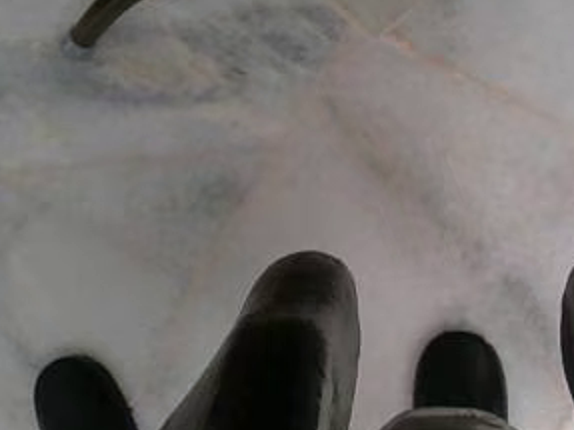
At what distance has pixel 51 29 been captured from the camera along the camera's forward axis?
2.433 ft

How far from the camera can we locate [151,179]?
70.2 cm

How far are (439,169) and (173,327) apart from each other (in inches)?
10.00

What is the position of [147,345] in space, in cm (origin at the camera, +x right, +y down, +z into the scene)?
(-11.3, 10.7, 68.4)

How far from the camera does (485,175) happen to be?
0.636 metres

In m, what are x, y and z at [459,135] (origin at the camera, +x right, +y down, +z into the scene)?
(0.140, -0.065, 0.645)

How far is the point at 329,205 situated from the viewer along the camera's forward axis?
66.3cm

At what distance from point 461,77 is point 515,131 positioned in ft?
0.206

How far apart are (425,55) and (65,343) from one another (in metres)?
0.385

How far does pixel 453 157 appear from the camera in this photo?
0.644m

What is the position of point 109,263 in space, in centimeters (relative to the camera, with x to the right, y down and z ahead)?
(-14.7, 4.0, 70.1)

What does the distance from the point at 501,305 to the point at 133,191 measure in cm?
32.2

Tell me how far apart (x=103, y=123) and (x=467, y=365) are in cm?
37.0

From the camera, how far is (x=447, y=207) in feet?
2.100

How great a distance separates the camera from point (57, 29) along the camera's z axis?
2.429 feet

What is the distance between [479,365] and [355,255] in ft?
0.431

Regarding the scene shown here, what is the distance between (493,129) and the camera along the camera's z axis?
639mm

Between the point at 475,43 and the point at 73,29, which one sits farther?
the point at 73,29

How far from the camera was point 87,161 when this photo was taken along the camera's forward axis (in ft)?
2.355
